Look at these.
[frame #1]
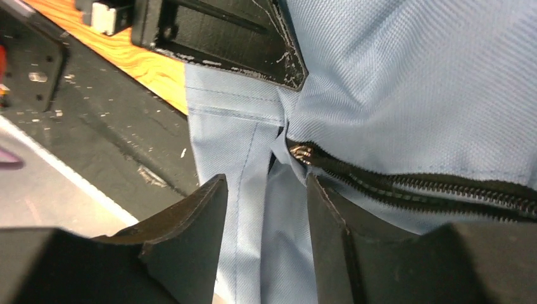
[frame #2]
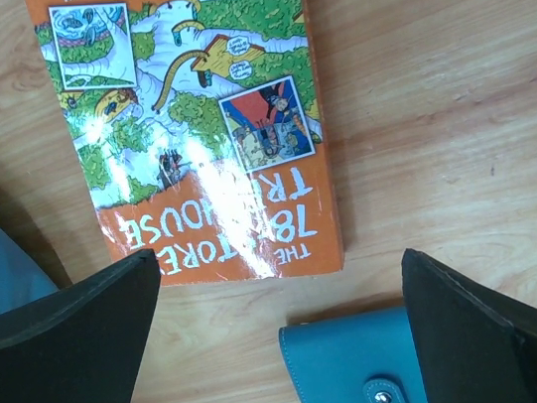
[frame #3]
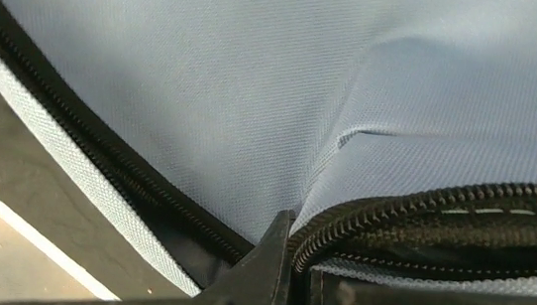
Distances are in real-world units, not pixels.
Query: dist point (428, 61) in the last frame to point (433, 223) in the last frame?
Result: 77 millimetres
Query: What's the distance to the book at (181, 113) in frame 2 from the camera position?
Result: 214 millimetres
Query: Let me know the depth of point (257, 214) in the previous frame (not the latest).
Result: 222 millimetres
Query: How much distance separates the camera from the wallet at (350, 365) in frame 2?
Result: 245 millimetres
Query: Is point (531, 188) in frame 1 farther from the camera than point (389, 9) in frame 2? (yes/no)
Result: no
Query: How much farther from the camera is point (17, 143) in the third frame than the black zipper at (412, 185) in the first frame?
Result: 116 millimetres
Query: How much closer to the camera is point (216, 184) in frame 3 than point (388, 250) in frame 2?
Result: 31 millimetres
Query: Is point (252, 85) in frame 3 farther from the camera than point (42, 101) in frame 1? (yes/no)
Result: no
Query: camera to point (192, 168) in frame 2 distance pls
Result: 222 millimetres
